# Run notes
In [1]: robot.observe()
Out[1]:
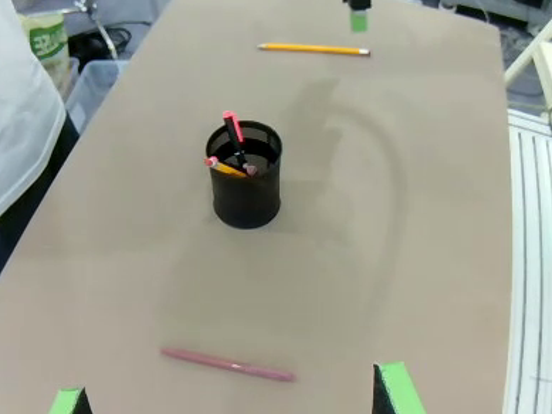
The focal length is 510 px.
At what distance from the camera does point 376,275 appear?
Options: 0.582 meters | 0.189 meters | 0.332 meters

0.582 meters

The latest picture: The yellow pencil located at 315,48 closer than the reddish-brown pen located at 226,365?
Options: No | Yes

No

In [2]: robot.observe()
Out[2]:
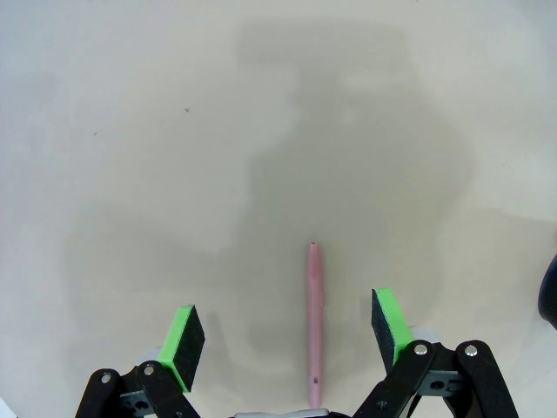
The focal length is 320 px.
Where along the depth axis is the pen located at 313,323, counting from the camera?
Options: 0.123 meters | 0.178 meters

0.178 meters

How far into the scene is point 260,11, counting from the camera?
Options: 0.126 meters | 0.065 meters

0.126 meters

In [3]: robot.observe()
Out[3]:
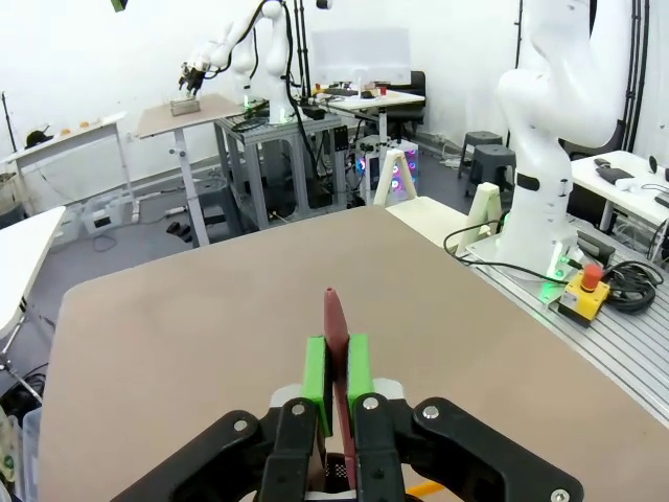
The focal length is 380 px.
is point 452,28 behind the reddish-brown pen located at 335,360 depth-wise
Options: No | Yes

Yes

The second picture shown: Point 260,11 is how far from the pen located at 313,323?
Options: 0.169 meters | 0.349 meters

0.169 meters

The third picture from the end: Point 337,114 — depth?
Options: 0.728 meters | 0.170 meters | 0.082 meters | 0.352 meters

0.728 meters

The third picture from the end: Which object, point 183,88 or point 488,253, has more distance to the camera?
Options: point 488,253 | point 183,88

point 183,88

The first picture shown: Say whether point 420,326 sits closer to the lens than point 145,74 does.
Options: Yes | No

Yes

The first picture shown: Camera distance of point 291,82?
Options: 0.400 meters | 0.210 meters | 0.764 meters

0.764 meters

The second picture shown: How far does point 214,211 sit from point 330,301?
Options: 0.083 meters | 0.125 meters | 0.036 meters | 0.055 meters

0.083 meters

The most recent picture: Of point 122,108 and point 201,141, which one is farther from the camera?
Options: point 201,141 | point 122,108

point 201,141

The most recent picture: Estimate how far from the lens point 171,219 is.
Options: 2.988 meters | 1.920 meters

2.988 meters

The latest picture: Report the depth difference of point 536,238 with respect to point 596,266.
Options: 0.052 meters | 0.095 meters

0.095 meters

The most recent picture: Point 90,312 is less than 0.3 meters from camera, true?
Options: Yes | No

No

